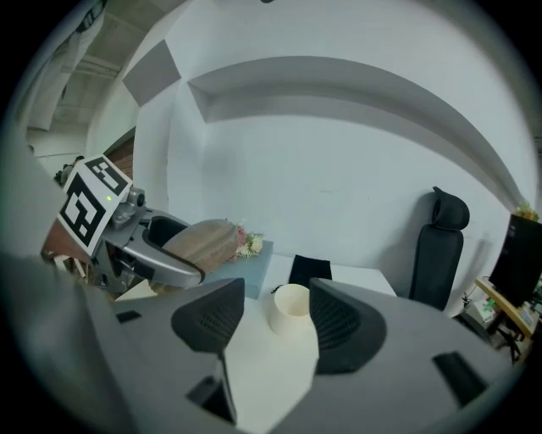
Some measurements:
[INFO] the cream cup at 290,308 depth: 26.5 cm.
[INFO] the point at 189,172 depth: 49.7 cm.
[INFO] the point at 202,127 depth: 50.4 cm.
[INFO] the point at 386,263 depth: 48.4 cm.
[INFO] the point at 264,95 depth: 42.7 cm.
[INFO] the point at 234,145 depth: 51.1 cm.
